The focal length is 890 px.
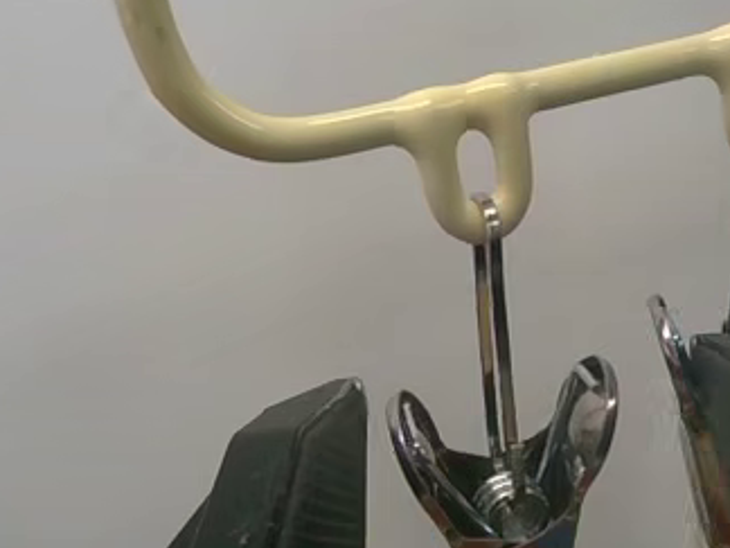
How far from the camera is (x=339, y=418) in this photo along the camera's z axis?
9.4cm

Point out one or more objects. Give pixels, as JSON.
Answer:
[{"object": "end clip", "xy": [505, 510]}]

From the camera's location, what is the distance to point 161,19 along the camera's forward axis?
4.37 inches

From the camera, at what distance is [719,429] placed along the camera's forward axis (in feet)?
0.320

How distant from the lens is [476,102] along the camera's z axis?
136 millimetres

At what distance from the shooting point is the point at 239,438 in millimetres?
86

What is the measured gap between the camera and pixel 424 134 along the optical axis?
13.4cm

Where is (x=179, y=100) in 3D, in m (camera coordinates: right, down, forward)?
(-0.023, -0.021, 0.116)

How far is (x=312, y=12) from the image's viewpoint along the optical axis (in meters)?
0.615

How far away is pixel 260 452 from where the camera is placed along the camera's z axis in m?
0.083

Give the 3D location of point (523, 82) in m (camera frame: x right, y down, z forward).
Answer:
(0.025, -0.030, 0.140)
